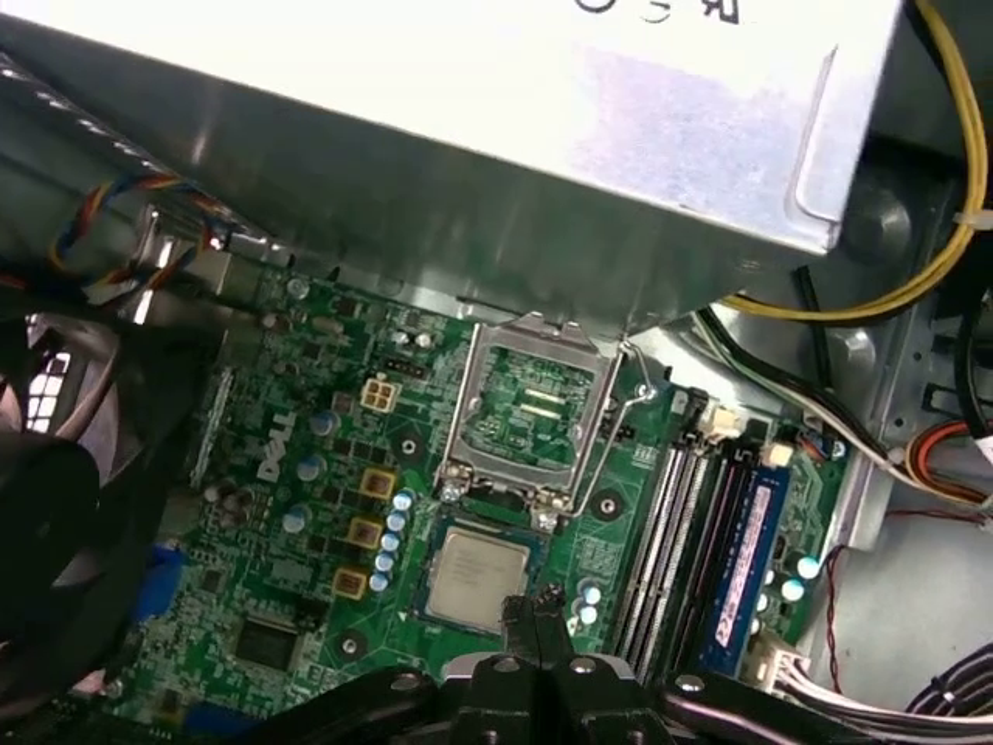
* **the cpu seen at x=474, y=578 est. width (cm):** 3.4
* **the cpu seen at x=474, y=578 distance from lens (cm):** 21.7
